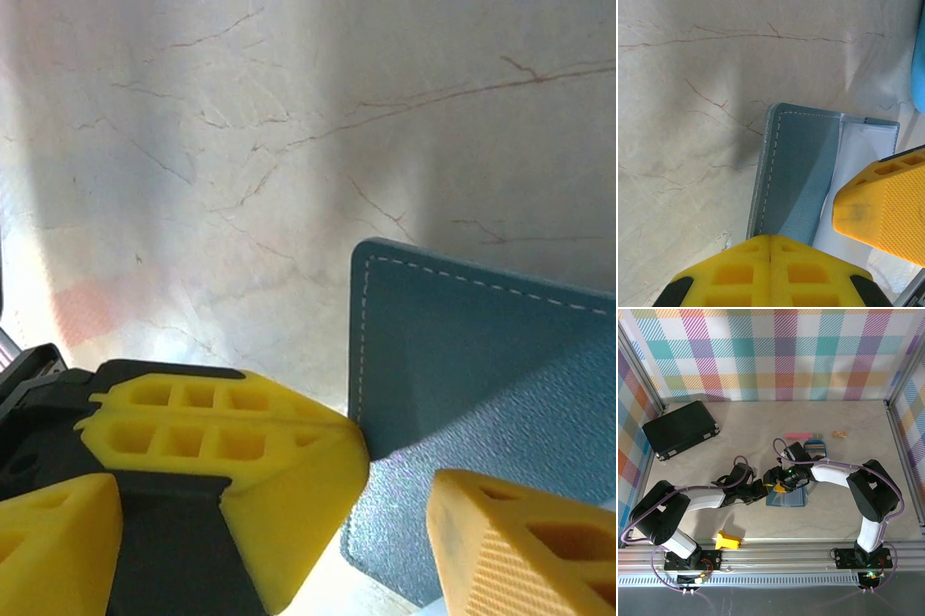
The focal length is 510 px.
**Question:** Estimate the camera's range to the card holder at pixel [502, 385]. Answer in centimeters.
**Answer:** 9.8 cm

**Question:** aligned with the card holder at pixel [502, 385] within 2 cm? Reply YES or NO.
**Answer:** NO

